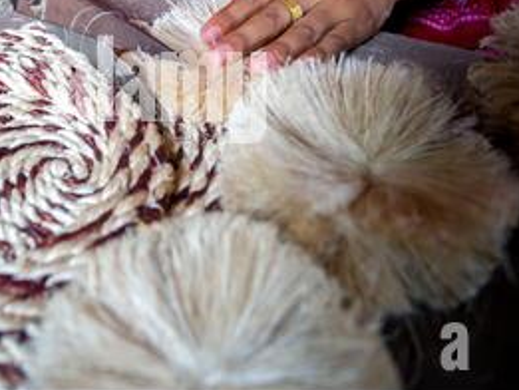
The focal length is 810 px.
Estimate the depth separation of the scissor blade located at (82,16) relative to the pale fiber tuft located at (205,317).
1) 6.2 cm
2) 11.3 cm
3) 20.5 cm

3) 20.5 cm

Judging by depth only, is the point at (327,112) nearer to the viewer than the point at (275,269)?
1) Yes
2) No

2) No

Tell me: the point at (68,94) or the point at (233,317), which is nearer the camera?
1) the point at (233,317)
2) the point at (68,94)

1) the point at (233,317)

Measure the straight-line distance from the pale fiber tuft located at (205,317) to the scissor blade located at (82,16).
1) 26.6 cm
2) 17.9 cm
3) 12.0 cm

1) 26.6 cm

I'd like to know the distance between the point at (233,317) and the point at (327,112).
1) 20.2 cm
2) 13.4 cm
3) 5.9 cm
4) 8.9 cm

2) 13.4 cm

